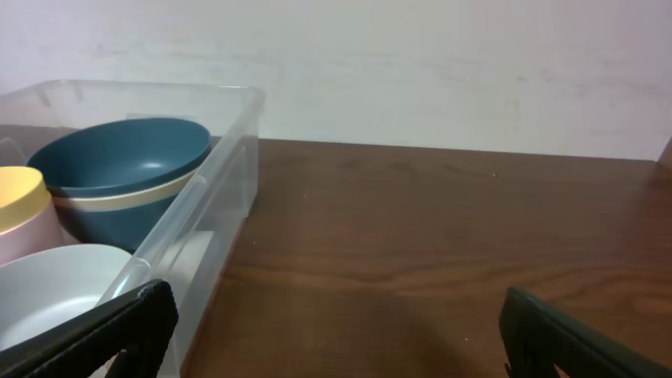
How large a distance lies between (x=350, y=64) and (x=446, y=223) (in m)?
0.30

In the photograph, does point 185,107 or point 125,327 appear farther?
point 185,107

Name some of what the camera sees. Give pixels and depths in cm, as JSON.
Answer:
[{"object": "dark blue bowl", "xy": [126, 168], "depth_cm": 39.9}, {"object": "yellow cup", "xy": [21, 205], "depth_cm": 23.8}, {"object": "white wall", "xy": [420, 63], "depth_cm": 54.7}, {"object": "container", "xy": [205, 200], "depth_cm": 23.1}, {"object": "pale bowl", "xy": [53, 289], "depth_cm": 25.6}]

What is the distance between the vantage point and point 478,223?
41.9 centimetres

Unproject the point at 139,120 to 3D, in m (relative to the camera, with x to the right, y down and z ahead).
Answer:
(-0.226, -0.078, 0.394)

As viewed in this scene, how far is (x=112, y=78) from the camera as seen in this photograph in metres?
0.59

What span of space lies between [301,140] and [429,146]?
234mm

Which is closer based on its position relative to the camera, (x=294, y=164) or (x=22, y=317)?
(x=22, y=317)

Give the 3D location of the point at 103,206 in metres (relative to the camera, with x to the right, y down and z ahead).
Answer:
(-0.193, 0.016, 0.284)

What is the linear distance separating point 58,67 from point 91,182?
36.0 centimetres

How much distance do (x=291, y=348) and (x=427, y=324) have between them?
0.12m

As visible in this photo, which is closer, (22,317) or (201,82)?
(22,317)

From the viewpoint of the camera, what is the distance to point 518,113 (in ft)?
1.90

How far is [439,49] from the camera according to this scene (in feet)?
1.76

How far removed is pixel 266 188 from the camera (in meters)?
0.48

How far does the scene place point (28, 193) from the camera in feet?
0.79

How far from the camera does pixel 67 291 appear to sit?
10.27 inches

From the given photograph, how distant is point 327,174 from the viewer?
51.6 centimetres
